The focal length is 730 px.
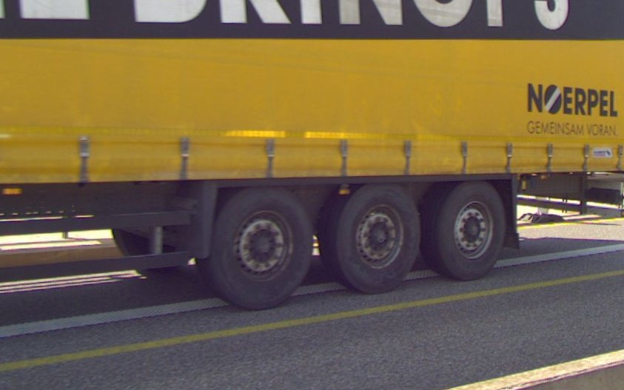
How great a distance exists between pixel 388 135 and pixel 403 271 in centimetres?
168

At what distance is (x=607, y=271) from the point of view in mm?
8262

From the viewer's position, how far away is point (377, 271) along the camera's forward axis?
25.2 feet

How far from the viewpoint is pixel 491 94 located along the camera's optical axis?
25.5ft

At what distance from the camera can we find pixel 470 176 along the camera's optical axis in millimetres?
8539

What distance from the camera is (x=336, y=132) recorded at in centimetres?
665

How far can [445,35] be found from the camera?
288 inches

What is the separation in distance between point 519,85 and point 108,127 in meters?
4.68

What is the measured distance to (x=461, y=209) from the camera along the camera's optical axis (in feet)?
25.3

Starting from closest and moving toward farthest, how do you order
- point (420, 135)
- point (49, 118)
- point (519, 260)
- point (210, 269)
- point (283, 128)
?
point (49, 118)
point (283, 128)
point (420, 135)
point (210, 269)
point (519, 260)

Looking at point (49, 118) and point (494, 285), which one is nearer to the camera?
point (49, 118)

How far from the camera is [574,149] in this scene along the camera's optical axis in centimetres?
868

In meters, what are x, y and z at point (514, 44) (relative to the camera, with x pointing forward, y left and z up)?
(7.93, -2.24, 1.59)

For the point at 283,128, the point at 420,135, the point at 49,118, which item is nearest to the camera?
the point at 49,118

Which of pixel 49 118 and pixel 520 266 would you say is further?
pixel 520 266

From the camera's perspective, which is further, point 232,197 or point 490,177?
point 490,177

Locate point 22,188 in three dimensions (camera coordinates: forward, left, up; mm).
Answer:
(5483, 2171, 53)

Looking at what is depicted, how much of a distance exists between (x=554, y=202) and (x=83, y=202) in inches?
220

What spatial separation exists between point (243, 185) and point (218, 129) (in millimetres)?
770

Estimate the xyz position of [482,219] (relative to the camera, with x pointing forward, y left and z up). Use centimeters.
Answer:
(805, -188, -25)

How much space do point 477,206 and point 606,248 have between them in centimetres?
291

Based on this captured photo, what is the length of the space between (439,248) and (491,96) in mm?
1663

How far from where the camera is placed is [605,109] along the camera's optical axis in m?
9.08
